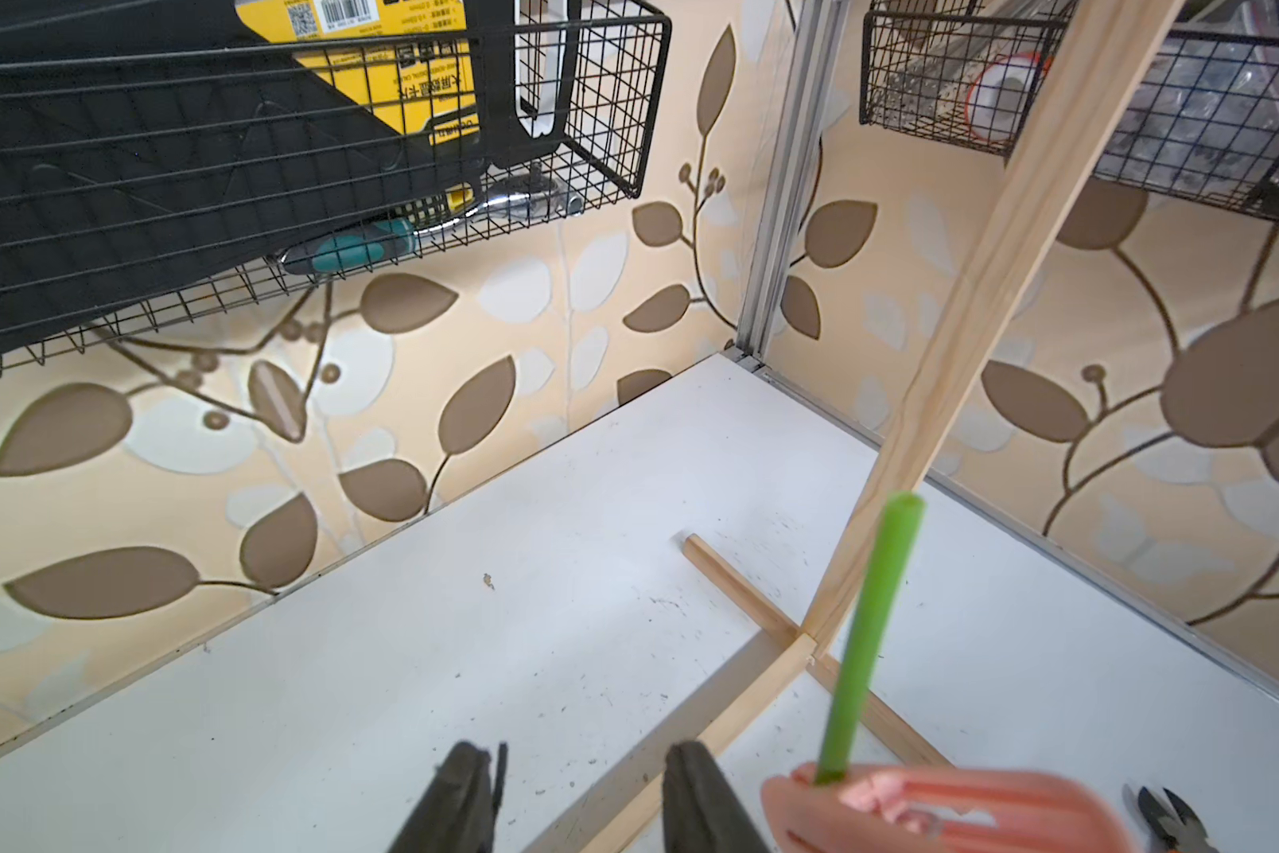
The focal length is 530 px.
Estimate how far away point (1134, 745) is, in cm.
39.8
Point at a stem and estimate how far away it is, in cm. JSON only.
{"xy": [1119, 254], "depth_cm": 45.4}
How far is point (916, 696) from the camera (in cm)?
42.8
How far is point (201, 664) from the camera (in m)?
0.464
